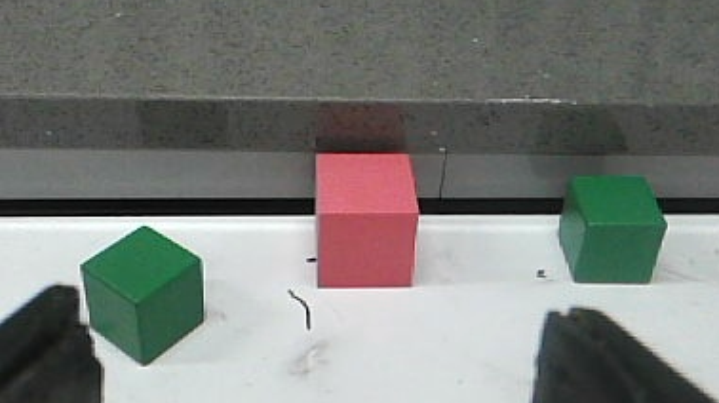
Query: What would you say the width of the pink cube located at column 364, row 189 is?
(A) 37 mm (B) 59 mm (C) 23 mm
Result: (B) 59 mm
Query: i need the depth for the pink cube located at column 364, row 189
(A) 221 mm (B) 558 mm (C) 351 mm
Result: (B) 558 mm
